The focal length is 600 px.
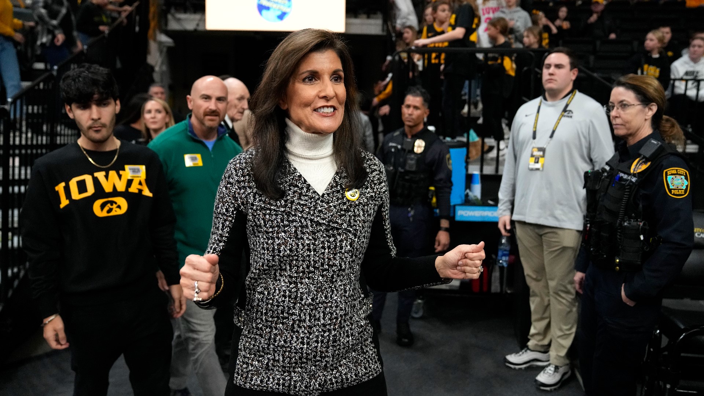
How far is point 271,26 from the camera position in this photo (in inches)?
293

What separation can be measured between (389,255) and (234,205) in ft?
1.77

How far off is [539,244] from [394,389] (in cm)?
145

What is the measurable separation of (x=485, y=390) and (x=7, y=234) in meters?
3.46

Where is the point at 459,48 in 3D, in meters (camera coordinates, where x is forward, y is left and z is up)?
(5.82, -1.05, 1.45)

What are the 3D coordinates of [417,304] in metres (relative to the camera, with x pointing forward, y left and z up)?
(5.69, -0.62, -1.01)

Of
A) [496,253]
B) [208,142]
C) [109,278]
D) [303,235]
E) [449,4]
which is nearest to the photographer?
[303,235]

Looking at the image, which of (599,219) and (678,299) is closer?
(599,219)

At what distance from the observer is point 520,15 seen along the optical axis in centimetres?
766

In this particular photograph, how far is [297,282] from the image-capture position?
65.6 inches

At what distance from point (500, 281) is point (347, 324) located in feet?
13.6

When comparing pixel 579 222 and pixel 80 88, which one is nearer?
pixel 80 88

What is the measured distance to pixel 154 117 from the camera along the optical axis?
16.7ft

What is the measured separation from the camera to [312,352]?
1667 millimetres

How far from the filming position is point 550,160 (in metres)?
4.11

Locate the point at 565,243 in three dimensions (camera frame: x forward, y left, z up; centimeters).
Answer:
(410, -146, -31)

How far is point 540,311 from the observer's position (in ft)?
14.5

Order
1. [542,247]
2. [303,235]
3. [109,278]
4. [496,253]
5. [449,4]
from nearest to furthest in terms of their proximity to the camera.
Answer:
[303,235], [109,278], [542,247], [496,253], [449,4]

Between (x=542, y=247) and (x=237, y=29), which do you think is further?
(x=237, y=29)

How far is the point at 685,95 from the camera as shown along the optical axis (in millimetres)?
7289

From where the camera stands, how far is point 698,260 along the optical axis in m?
3.53

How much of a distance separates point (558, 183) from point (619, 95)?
102 centimetres

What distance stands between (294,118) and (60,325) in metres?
1.67
